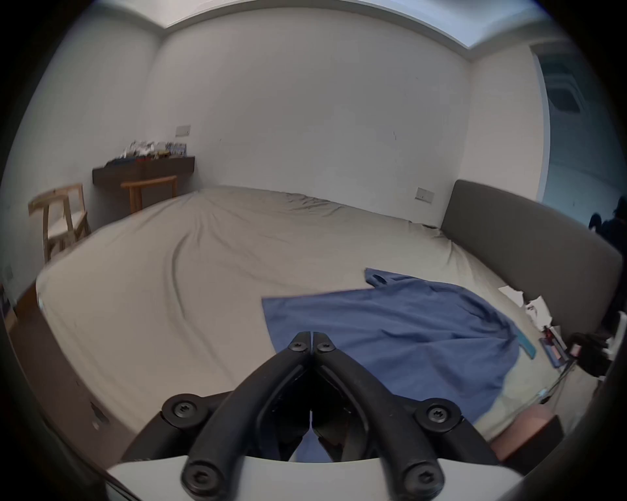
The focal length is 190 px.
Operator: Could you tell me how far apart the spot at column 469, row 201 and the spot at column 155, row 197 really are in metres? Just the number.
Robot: 2.229
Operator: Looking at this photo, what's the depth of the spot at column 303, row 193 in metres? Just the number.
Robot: 1.335
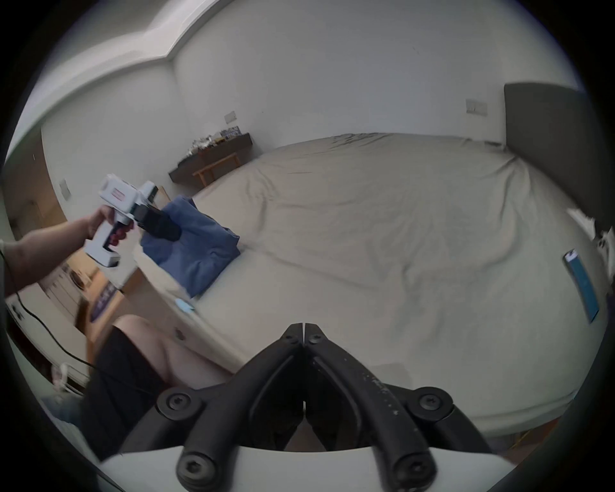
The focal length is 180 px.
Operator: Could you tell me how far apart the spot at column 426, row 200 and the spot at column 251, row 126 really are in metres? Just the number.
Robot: 1.793
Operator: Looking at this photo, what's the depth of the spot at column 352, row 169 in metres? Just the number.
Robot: 0.599
